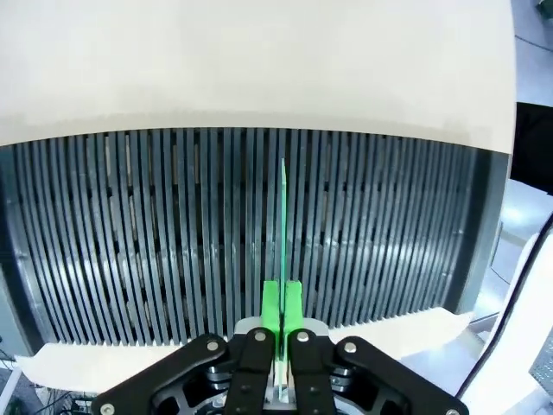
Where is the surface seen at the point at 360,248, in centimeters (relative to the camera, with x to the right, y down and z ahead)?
(7.2, 2.8, 25.6)

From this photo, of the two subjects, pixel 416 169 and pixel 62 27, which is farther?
pixel 416 169

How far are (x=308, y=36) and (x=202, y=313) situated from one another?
23.9 cm

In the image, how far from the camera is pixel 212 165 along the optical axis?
207 millimetres

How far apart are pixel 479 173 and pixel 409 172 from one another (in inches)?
3.33

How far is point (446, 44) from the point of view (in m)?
0.24

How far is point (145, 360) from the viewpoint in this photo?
0.867 feet

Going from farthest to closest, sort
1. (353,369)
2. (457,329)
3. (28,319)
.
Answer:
(457,329)
(28,319)
(353,369)

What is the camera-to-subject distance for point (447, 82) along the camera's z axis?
25.2 cm

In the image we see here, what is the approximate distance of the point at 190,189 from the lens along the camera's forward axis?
0.21m

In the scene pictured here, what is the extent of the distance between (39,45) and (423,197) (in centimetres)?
35.2

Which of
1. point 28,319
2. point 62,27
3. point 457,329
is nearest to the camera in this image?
point 62,27

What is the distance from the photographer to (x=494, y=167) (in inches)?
9.47

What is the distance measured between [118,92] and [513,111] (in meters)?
0.42

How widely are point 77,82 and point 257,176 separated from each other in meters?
0.16

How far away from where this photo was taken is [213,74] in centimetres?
20.8

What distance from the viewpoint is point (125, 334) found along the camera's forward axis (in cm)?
23.3

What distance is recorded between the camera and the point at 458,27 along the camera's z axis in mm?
235

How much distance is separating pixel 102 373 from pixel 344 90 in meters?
0.36

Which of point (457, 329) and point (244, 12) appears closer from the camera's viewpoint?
point (244, 12)

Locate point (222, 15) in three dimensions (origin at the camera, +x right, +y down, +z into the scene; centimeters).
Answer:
(-4.0, -14.9, 19.4)

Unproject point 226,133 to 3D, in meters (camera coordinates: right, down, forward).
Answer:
(-0.033, -0.056, 0.203)

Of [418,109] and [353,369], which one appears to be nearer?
[353,369]
